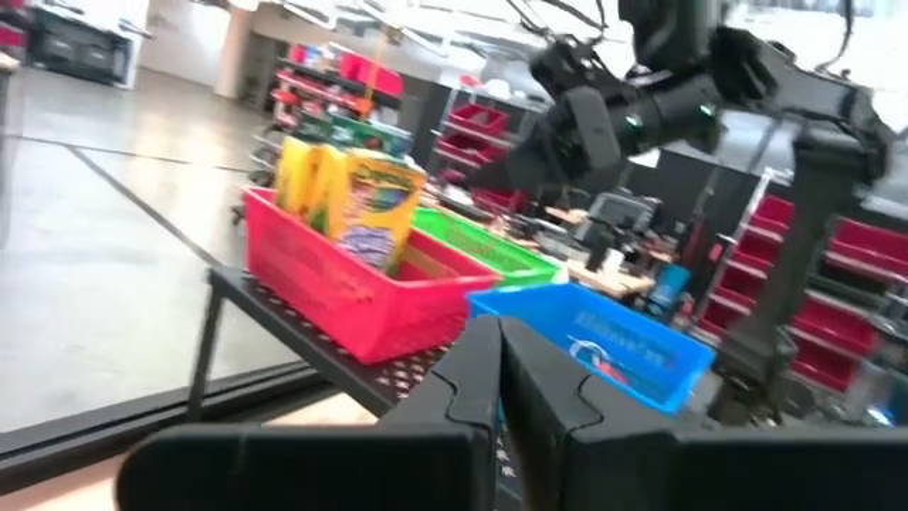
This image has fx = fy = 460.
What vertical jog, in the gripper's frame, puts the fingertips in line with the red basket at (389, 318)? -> Down by 0.054 m
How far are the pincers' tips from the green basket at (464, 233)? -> About 0.359 m
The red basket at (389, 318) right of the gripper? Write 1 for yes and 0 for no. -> 0
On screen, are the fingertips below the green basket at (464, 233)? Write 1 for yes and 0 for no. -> 1
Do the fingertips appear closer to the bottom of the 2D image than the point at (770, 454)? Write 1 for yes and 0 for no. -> 0
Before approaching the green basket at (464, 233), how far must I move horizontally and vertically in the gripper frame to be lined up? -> Left by 0.005 m, then down by 0.079 m
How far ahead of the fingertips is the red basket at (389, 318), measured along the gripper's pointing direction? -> About 0.116 m
